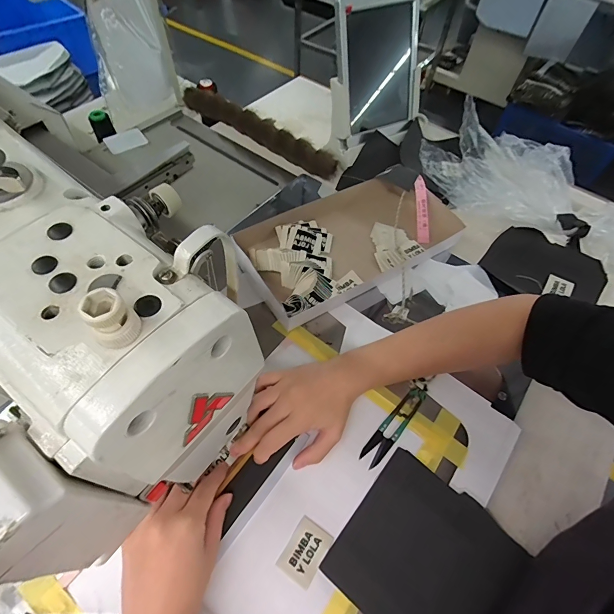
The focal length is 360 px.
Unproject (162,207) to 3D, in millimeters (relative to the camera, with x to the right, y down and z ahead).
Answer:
(-96, -65, 239)

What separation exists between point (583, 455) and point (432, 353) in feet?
0.76

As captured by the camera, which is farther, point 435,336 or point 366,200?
point 366,200

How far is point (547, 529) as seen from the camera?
0.39 metres

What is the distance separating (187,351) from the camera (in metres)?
0.17

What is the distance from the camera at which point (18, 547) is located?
0.14m

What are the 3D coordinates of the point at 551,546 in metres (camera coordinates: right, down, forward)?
(0.206, 0.201, 0.306)

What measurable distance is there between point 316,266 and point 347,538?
0.32m

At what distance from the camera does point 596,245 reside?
0.59m

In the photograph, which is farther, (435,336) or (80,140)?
(80,140)

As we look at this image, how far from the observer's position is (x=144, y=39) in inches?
29.66

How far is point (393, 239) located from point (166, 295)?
0.42 m

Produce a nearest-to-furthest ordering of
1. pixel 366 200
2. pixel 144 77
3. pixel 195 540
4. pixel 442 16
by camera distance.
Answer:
pixel 195 540 < pixel 366 200 < pixel 144 77 < pixel 442 16

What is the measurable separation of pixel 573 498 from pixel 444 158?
515 millimetres

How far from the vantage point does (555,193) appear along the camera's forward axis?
58.4cm

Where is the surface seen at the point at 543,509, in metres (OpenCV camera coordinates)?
(0.257, 0.220, 0.396)

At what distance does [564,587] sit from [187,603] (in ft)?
0.89

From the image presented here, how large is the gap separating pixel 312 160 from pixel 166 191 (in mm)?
456

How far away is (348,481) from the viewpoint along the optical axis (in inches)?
14.79

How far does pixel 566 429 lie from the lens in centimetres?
42.9

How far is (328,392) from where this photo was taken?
381 mm

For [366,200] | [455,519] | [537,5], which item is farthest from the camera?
[537,5]

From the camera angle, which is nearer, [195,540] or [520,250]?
[195,540]
